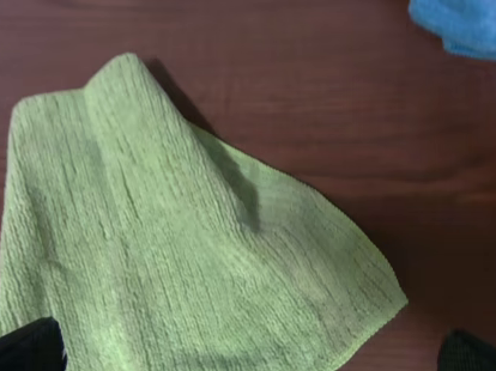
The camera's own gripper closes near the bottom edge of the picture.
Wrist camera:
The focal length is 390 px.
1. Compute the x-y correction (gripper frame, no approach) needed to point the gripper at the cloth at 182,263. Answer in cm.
Left: 4.8 cm and down: 7.4 cm
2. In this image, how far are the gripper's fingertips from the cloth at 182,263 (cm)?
Around 18.4 cm
